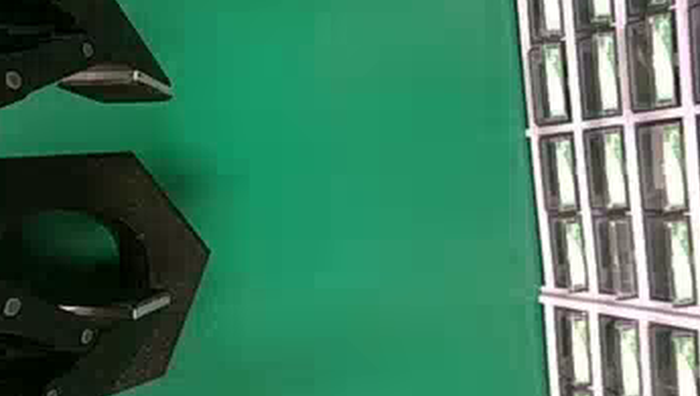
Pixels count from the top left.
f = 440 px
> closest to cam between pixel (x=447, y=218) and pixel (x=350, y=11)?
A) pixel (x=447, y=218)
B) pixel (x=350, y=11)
B
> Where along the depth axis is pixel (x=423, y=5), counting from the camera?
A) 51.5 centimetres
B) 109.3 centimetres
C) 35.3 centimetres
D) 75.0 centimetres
C
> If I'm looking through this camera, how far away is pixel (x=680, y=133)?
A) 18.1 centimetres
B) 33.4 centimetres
B
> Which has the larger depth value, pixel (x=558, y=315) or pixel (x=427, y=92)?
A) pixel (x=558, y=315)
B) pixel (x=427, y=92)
A
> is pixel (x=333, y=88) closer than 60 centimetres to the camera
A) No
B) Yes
B
